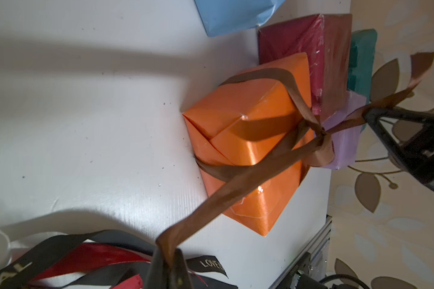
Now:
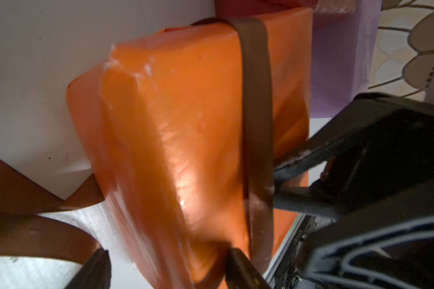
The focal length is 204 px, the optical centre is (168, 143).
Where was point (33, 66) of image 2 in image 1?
[189, 99]
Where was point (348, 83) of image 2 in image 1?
[338, 146]
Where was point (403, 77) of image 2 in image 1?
[388, 158]
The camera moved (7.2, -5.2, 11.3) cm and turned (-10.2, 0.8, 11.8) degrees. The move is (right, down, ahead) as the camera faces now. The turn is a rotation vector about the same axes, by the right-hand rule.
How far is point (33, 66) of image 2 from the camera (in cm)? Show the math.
Match in image 1: (189, 99)
Lens distortion: small
Without the rotation = (189, 99) rotated by (10.2, -0.8, -11.8) degrees = (173, 56)
Parallax in x = 173 − 33 = 140 px
Pixels from centre = 173 − 168 = 5 px
Depth = (focal length × move right − pixels from centre × move ahead) ÷ parallax = (204 × 7.2 − 5 × 11.3) ÷ 140 = (1468.8 − 56.5) ÷ 140 = 1412.3 ÷ 140 = 10.1 cm
